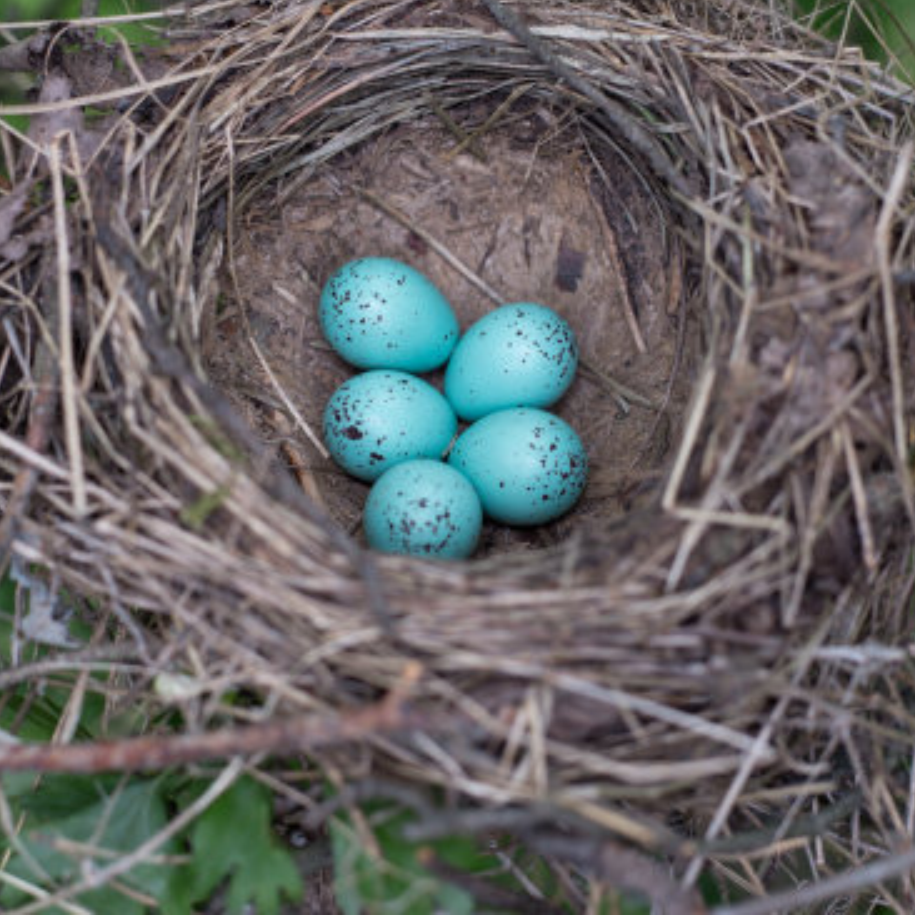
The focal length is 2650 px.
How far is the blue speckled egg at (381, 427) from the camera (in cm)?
51.3
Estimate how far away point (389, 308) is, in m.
0.52
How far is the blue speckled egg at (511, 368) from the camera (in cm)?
51.7
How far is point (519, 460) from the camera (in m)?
0.51
